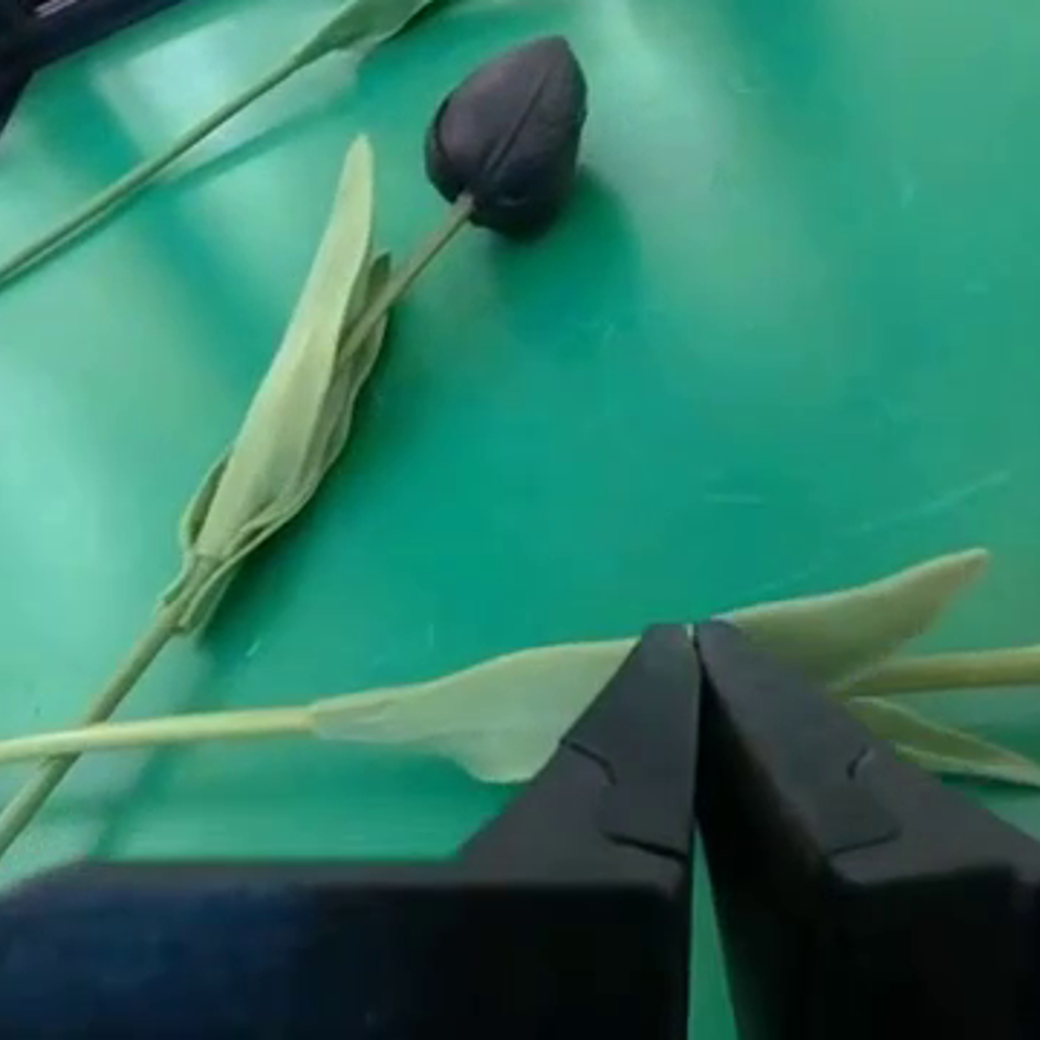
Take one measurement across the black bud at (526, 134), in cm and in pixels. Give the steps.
Actual size ≈ 3.2 cm
Opposite edges: (435, 118), (577, 143)
Size in the image = √((577 − 435)² + (143 − 118)²) = 144 px
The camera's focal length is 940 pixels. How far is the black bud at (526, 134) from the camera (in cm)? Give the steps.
Depth = focal length × actual size / size in the image = 940 × 3.2 / 144 = 20.9 cm
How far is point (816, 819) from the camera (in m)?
0.06
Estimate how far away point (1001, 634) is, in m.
0.13
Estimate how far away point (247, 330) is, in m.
0.24
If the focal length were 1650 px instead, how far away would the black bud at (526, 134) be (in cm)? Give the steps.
Depth = focal length × actual size / size in the image = 1650 × 3.2 / 144 = 36.7 cm
